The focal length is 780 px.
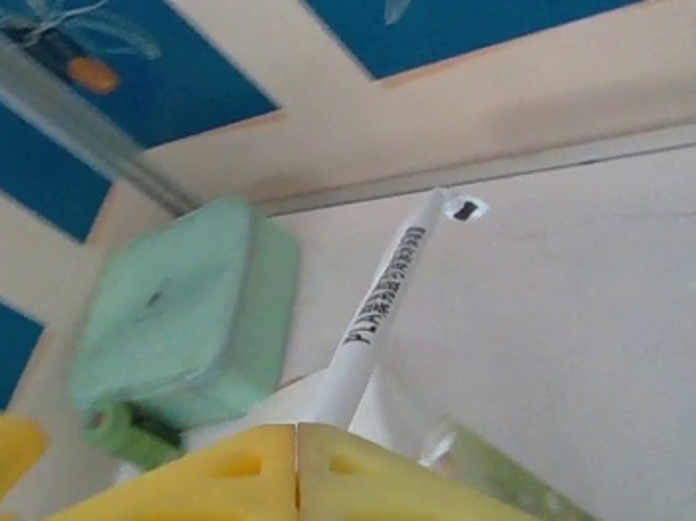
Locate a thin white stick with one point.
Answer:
(387, 296)

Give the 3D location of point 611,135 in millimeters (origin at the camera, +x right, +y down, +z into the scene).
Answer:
(246, -118, 741)

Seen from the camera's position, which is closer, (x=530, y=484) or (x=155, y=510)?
(x=155, y=510)

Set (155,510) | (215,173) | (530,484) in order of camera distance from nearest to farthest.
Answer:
(155,510) < (530,484) < (215,173)

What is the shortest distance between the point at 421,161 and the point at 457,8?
0.235 meters

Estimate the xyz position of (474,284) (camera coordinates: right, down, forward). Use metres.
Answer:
(0.114, 0.020, 0.728)

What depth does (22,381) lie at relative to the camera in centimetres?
88.0

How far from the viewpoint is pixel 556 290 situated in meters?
0.674

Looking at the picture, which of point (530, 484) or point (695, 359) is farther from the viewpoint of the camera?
point (695, 359)

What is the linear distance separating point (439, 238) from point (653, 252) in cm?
21.1

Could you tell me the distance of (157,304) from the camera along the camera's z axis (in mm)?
861

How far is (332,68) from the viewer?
0.755m

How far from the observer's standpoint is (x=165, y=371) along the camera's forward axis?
2.590 ft

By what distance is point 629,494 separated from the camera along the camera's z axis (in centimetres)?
55.9

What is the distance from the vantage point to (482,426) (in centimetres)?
65.1

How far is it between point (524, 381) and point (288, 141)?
395mm

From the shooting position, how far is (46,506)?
89.1cm

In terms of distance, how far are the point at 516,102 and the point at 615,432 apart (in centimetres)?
31.2
